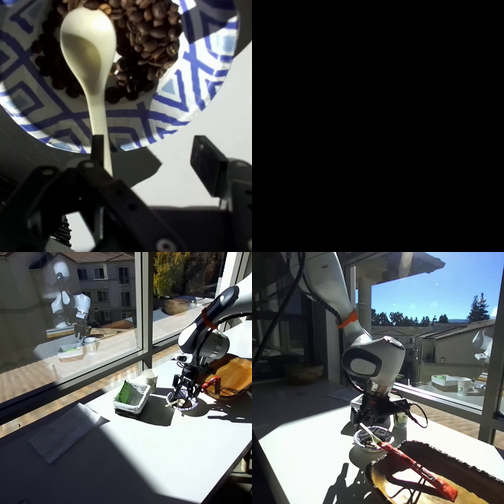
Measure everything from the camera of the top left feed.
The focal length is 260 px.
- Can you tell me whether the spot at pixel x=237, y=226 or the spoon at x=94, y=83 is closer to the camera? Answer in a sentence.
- Of the spoon at x=94, y=83 and the spot at pixel x=237, y=226, the one nearer the lens is the spot at pixel x=237, y=226.
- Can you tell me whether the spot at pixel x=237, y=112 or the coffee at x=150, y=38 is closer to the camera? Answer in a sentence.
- Of the coffee at x=150, y=38 and the spot at pixel x=237, y=112, the one nearer the lens is the coffee at x=150, y=38.
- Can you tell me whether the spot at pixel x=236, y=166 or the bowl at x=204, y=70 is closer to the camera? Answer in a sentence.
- Of the bowl at x=204, y=70 and the spot at pixel x=236, y=166, the one nearer the lens is the spot at pixel x=236, y=166.
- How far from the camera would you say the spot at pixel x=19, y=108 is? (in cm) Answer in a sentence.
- The depth of the spot at pixel x=19, y=108 is 16.4 cm.
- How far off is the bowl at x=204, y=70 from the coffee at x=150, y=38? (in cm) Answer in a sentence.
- distance from the coffee at x=150, y=38 to the bowl at x=204, y=70 is roughly 4.1 cm
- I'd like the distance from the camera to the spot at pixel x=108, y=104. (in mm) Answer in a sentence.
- Measured from the camera, the spot at pixel x=108, y=104 is 207 mm away.
